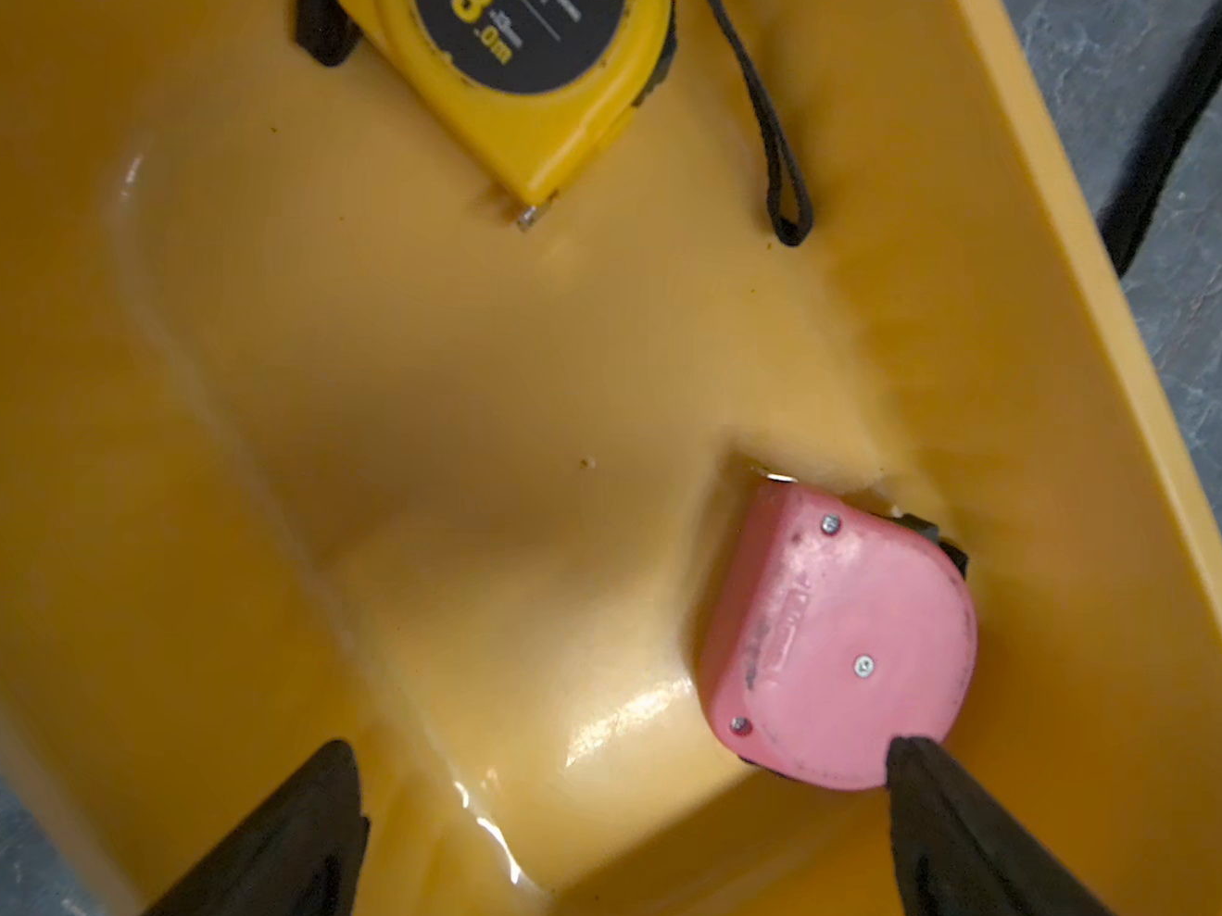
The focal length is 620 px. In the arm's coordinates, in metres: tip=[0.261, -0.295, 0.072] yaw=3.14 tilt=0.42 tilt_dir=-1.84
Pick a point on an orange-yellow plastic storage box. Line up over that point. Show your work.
Orange-yellow plastic storage box: pixel (392, 370)
Where the gripper would land: (590, 632)
Gap right in the picture ~ -0.046 m
Gap up in the picture ~ 0.060 m
Picture right, in the arm's axes = (cos(yaw), sin(yaw)) = (cos(3.14), sin(3.14)) = (-1.000, 0.002)
Picture up, in the arm's axes = (-sin(yaw), cos(yaw)) = (-0.002, -1.000)
Move = gap right * picture right + gap up * picture up = -0.046 * (-1.000, 0.002) + 0.060 * (-0.002, -1.000) = (0.046, -0.060) m
Target = tip + move = (0.261, -0.295) + (0.046, -0.060) = (0.307, -0.355) m
Distance to move = sqrt(0.046**2 + (-0.060)**2) = 0.076 m
Lined up before moving (within 0.02 m)? 0.076 >= 0.02, so no
